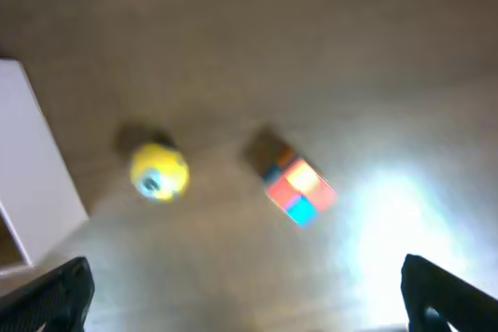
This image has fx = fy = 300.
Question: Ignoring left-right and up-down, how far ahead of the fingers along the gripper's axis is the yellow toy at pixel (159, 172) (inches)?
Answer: 7.4 inches

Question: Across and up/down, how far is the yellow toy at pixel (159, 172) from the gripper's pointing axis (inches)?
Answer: 3.0 inches left, 2.3 inches down

